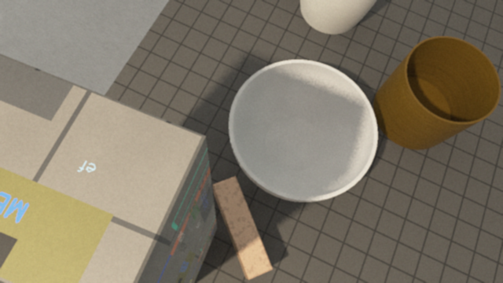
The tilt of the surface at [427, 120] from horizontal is 90 degrees.
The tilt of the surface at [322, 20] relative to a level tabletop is 81 degrees.
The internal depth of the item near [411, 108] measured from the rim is 0.069 m.
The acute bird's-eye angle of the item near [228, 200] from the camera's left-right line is 68 degrees.
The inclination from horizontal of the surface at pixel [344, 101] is 63 degrees.
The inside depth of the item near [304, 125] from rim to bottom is 0.047 m.
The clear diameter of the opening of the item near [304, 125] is 0.120 m.
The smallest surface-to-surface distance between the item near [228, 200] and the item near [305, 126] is 0.008 m.
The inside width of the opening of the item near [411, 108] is 0.079 m.
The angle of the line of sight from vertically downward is 19 degrees.
